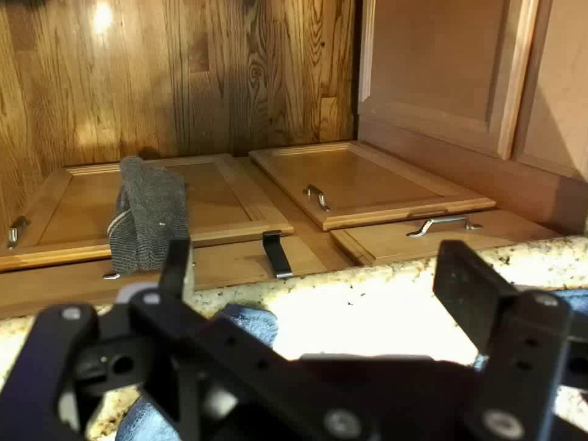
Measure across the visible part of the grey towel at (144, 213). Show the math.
True size ≈ 11.3 cm
Edge pixels: (114, 216), (186, 209)
Apparent size = √((186 − 114)² + (216 − 209)²) = 72 px
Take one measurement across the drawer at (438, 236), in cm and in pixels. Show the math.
True size ≈ 31.6 cm
Edge pixels: (343, 248), (537, 224)
Apparent size = √((537 − 343)² + (248 − 224)²) = 195 px
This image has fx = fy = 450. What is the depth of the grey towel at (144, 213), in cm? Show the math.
Depth = focal length × true size / apparent size = 450 × 11.3 / 72 = 70.6 cm
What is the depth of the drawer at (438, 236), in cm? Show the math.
Depth = focal length × true size / apparent size = 450 × 31.6 / 195 = 72.9 cm
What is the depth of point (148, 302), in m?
0.113
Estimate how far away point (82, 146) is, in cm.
133.5
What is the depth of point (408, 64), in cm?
105.8
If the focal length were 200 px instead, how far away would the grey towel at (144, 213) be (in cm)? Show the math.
Depth = focal length × true size / apparent size = 200 × 11.3 / 72 = 31.4 cm
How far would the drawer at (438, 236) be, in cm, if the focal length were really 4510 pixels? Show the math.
Depth = focal length × true size / apparent size = 4510 × 31.6 / 195 = 730.9 cm
